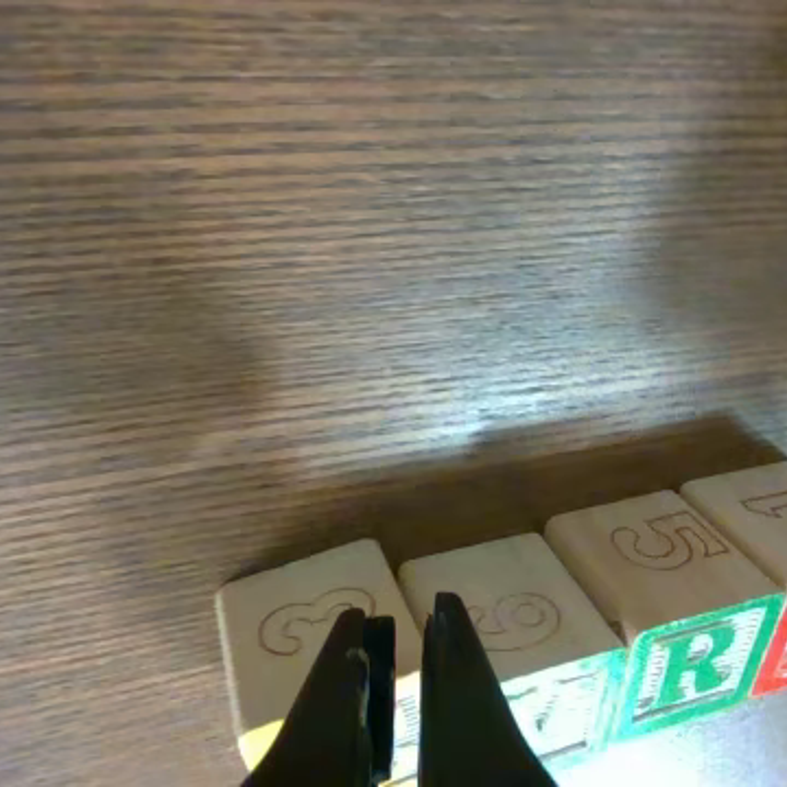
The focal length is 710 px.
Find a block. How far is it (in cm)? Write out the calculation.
Location: (683, 597)
Opposite edges: (640, 497), (714, 712)
Apparent span = √((714 - 640)² + (712 - 497)²) = 227 px
Actual span ≈ 4.1 cm
Depth = focal length · actual span / apparent span = 710 · 4.1 / 227 = 12.8 cm
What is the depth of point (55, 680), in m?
0.12
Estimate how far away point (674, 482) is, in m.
0.15
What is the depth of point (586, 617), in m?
0.12
